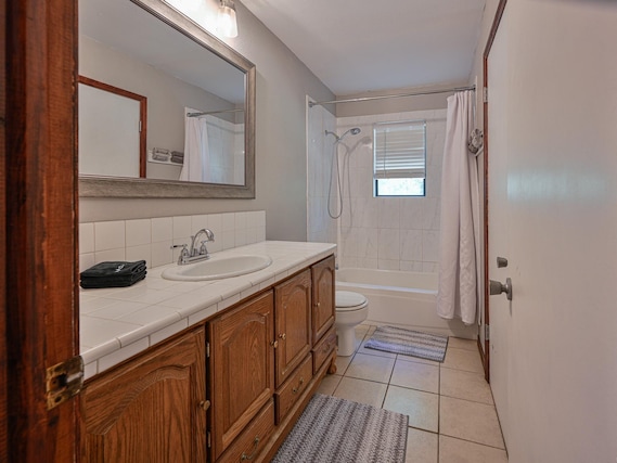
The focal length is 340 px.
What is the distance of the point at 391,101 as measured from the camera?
3.73 metres

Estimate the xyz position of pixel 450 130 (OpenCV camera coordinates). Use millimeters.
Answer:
(1182, -840, 2852)

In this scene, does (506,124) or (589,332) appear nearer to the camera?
(589,332)

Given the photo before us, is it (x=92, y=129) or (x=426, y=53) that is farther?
(x=426, y=53)

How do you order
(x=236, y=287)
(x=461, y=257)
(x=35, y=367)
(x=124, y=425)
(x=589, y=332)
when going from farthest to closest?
(x=461, y=257) > (x=236, y=287) > (x=124, y=425) > (x=589, y=332) > (x=35, y=367)

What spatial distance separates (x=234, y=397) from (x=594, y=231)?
1.11 meters

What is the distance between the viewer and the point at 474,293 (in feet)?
8.83

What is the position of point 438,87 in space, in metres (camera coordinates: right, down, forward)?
(1.36, -1.51, 3.58)

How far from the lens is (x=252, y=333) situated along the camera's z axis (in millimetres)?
1262

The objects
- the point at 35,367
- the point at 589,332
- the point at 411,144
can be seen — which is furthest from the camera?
the point at 411,144

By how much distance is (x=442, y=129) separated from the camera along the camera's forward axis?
3586 millimetres

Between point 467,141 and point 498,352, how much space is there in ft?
5.37

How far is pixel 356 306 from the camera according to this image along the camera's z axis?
2435mm

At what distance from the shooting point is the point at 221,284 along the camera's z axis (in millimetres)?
1181

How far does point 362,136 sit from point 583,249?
3555mm

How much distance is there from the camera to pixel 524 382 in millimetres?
899

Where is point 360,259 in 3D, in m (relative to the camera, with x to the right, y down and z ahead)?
(0.60, 0.33, 3.98)

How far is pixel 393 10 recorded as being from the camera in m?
2.21

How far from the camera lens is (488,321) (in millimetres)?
2099

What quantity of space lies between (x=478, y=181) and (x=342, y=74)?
1.65 metres

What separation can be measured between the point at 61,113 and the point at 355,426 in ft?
6.07

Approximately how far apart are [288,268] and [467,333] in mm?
2091

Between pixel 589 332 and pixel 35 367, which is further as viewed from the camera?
pixel 589 332
